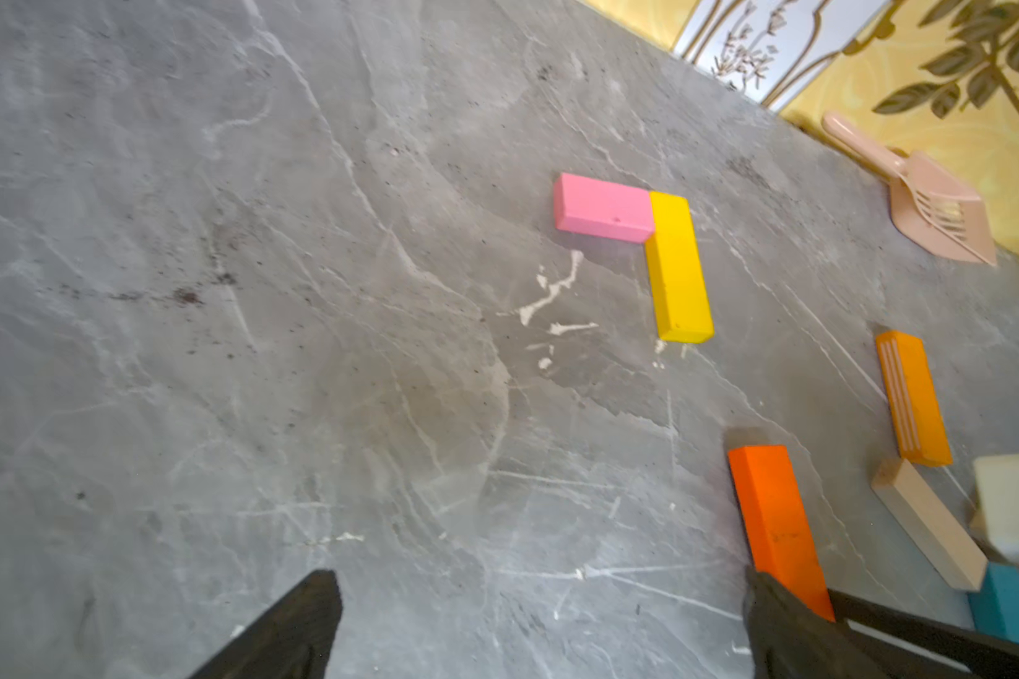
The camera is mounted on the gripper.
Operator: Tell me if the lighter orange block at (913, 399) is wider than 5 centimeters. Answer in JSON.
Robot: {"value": false}
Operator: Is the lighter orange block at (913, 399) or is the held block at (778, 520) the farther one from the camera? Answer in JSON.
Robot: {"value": "lighter orange block"}
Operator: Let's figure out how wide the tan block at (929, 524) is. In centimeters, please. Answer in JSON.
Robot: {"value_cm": 3}
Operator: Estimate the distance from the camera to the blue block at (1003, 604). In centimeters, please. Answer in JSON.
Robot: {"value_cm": 24}
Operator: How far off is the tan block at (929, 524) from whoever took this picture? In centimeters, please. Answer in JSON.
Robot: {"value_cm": 25}
